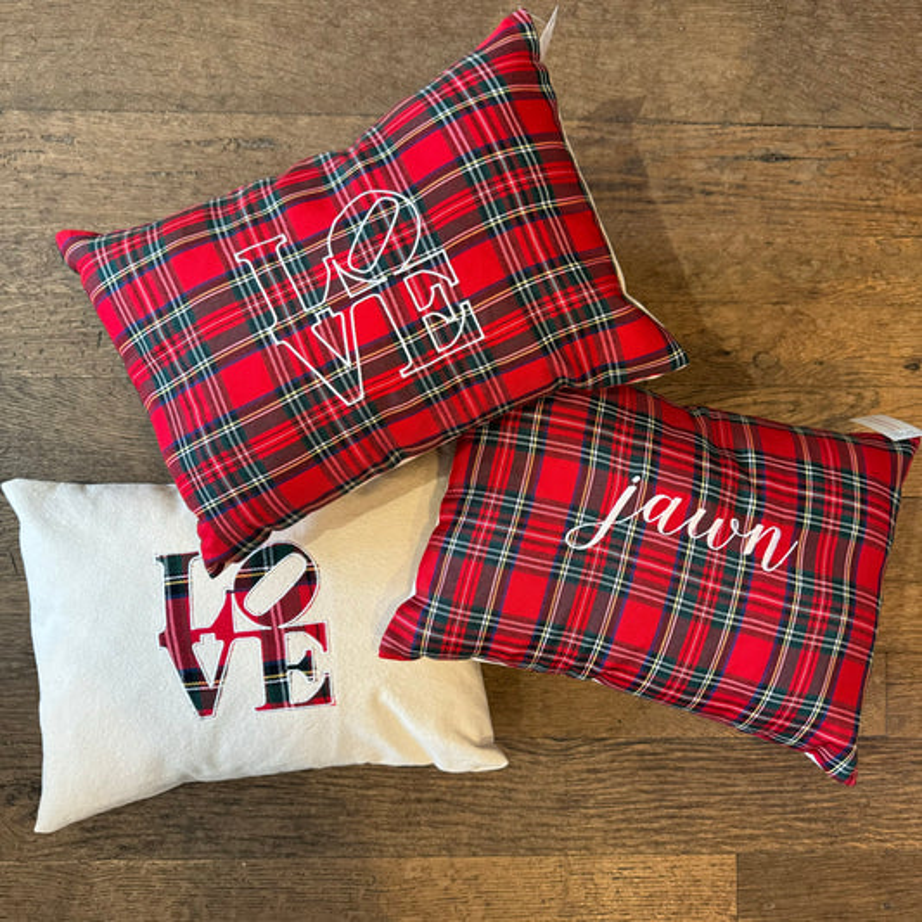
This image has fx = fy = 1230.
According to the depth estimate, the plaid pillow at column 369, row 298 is 39.0 in from the camera.
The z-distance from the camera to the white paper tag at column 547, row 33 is 42.0 in.
